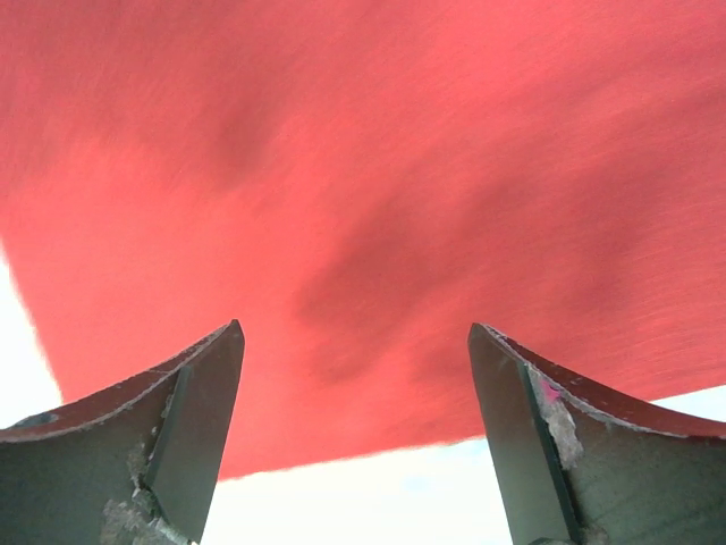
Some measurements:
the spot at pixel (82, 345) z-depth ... 0.194 m
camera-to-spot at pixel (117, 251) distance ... 0.184 m
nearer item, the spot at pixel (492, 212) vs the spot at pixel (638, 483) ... the spot at pixel (638, 483)
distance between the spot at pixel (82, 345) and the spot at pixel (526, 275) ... 0.192 m
